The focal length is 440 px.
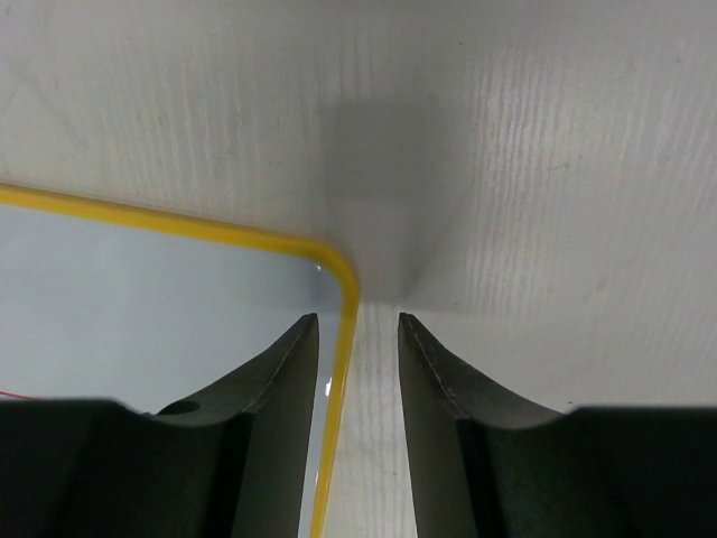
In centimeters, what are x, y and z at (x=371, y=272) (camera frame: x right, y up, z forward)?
(0.4, 0.1, 15.3)

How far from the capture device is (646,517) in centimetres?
2.9

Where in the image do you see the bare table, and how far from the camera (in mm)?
(538, 168), 132 mm

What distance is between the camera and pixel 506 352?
0.161m

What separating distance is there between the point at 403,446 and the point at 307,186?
12.2 centimetres

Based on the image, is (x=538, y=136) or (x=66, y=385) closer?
(x=538, y=136)

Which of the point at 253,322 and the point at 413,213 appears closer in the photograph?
the point at 413,213

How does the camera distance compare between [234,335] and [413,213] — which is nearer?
[413,213]

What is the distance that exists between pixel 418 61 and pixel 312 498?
0.197 metres

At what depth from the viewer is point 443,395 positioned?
0.271ft

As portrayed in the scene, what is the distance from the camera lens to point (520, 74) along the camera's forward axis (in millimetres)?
121

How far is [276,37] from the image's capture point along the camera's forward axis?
4.90 inches

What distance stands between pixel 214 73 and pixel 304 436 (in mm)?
109

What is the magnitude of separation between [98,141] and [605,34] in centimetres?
15.7

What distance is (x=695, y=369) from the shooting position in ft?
0.518

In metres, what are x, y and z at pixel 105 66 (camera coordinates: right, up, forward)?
(-0.078, 0.064, 0.134)

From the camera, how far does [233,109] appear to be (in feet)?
0.441

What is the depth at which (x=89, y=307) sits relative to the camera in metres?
0.174
